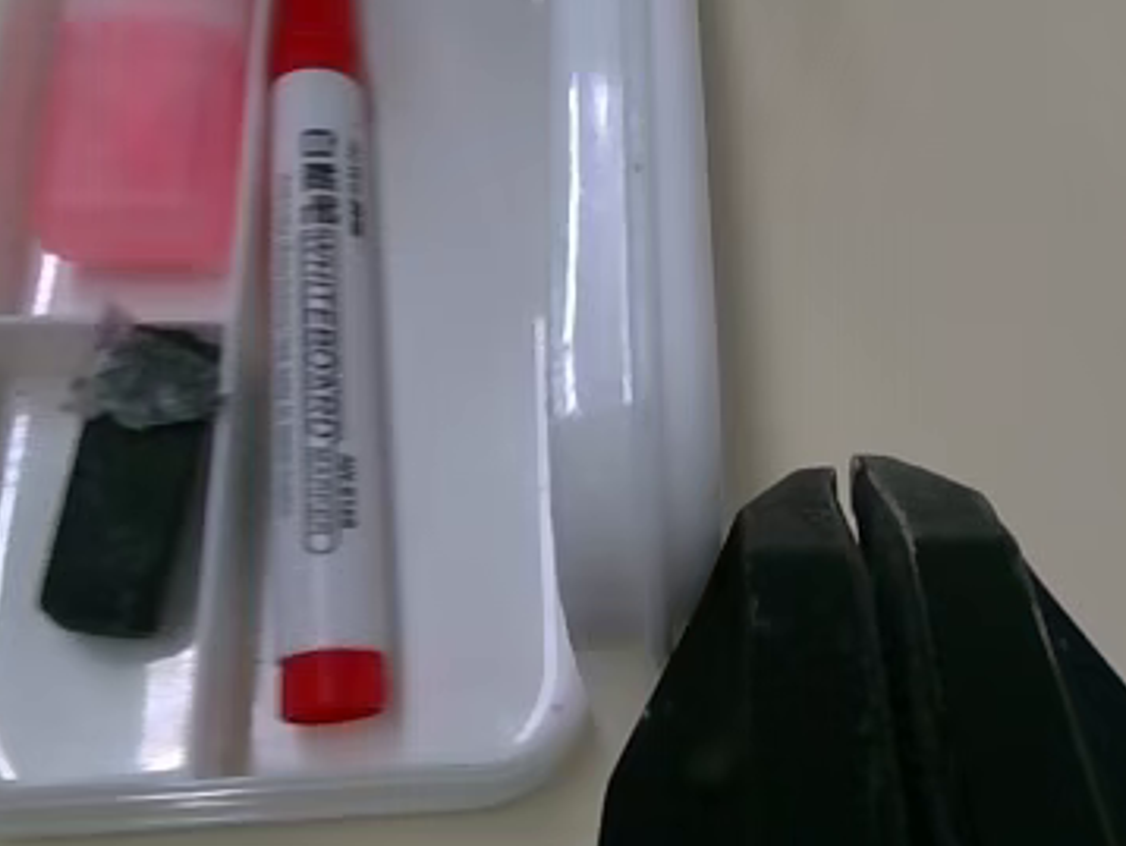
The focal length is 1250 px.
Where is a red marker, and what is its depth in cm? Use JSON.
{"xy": [319, 328], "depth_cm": 17.2}
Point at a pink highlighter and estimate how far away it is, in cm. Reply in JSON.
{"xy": [152, 105], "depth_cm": 17.9}
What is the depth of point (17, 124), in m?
0.181
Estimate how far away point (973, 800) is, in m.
0.061
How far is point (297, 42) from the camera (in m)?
0.192
